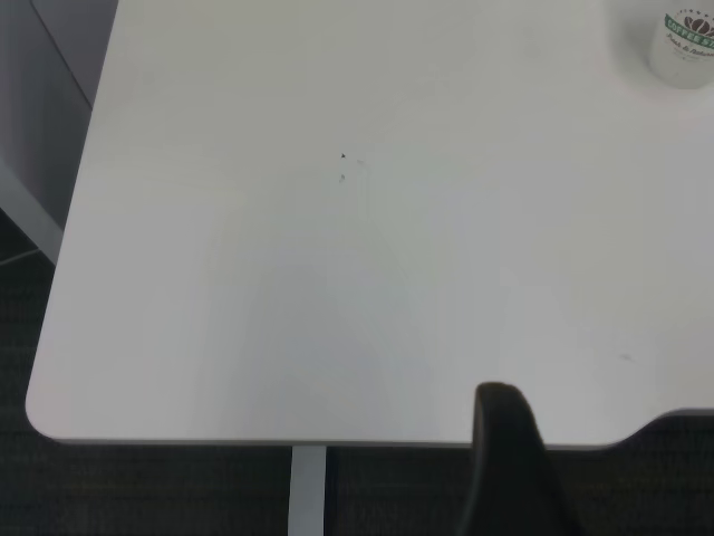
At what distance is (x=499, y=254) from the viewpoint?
0.530 m

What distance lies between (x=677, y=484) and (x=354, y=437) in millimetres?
1090

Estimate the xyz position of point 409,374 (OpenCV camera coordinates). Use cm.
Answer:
(3.3, 7.1, 49.2)

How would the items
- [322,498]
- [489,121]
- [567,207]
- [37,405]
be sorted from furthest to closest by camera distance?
1. [322,498]
2. [489,121]
3. [567,207]
4. [37,405]

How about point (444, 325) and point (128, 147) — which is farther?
point (128, 147)

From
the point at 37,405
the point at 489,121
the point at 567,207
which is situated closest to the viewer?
the point at 37,405

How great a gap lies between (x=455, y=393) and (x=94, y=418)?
0.257 metres

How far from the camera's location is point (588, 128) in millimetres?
576

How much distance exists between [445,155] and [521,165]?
63 mm

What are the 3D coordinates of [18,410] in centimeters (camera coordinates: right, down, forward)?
(-72.7, 28.3, 145.1)

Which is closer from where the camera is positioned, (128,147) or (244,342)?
(244,342)

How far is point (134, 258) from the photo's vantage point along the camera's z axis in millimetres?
543

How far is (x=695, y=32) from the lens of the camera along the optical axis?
53.8 cm

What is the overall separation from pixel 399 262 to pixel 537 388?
5.43 inches

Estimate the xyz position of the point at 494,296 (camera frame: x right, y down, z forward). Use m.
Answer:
(0.098, 0.015, 0.515)

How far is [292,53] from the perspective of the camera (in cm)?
62.7

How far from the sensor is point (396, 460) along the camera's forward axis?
1366 millimetres

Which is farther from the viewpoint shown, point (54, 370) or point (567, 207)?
point (567, 207)

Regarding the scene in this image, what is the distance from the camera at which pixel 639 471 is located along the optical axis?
1.345m

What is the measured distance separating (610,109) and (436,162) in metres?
0.156

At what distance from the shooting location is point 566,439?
46.9 centimetres

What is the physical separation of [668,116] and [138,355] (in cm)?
46.8

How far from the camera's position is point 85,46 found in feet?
3.586
